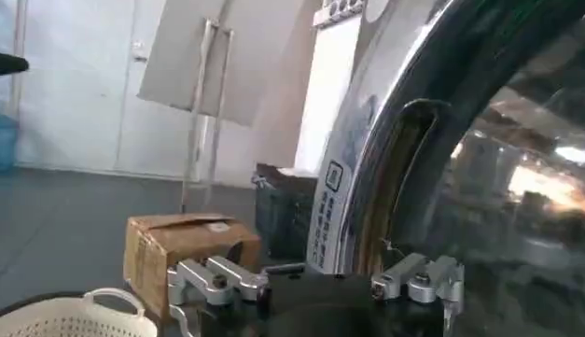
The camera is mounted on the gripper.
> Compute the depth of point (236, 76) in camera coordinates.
~1.523m
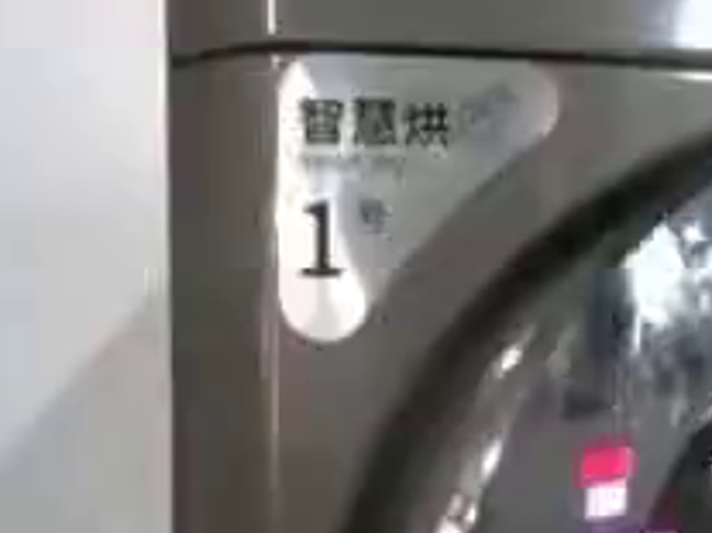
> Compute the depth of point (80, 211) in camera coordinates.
~1.207m
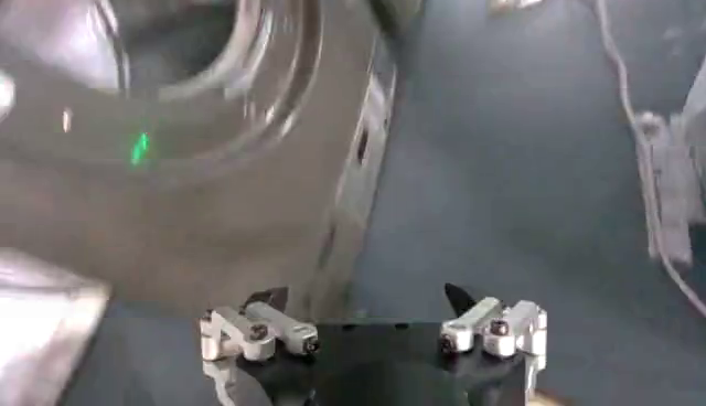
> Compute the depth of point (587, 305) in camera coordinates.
~0.462m
